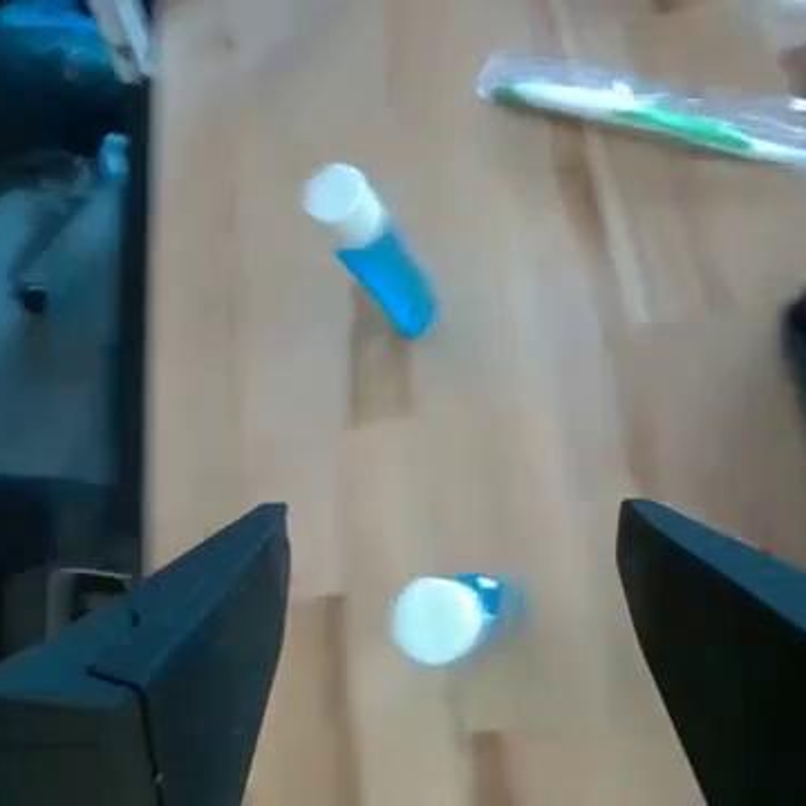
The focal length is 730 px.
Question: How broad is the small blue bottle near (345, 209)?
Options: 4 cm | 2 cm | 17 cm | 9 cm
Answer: 2 cm

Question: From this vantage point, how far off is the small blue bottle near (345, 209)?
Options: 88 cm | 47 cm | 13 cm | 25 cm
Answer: 25 cm

